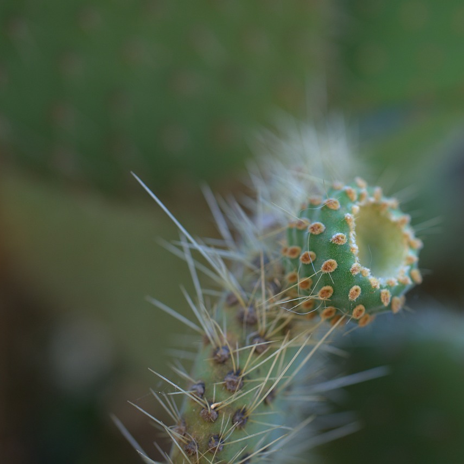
Q: How far from the camera would you say the cactus segment seen at [352, 253] is in meters?
A: 0.211 m.
Q: What's the camera depth reading for pixel [332, 294] in meters?
A: 0.213 m.
Q: Range to pixel [369, 196] in meters?
A: 0.228 m.
Q: how far away is pixel [343, 246] from pixel [383, 242]
Measure in meters.
A: 0.024 m.
Q: how far away is pixel [383, 242] from the camera in this shot
Measure in meters.
A: 0.233 m.
